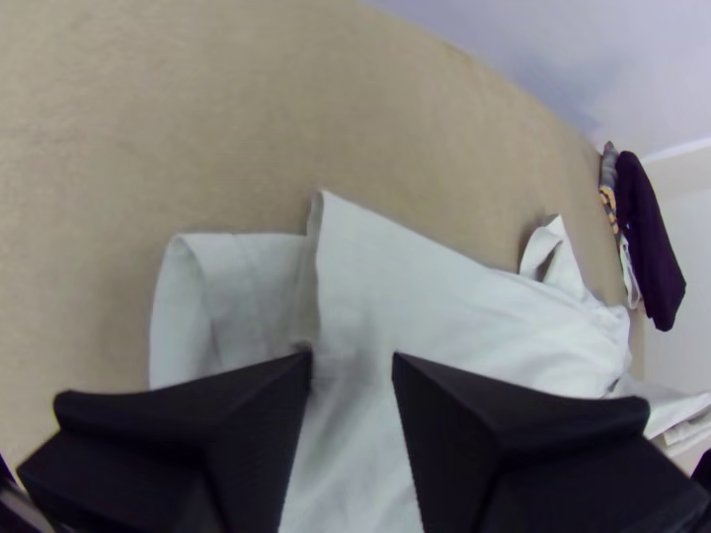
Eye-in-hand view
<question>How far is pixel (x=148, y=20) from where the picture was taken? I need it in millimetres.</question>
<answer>119 mm</answer>
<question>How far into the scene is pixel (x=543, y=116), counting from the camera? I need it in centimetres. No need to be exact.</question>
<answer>34 cm</answer>
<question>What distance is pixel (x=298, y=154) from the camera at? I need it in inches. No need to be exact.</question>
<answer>6 in</answer>
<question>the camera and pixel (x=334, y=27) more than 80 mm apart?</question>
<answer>yes</answer>
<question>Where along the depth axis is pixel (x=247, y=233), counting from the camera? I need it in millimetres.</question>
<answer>138 mm</answer>
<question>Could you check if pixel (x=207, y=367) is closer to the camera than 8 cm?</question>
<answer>no</answer>
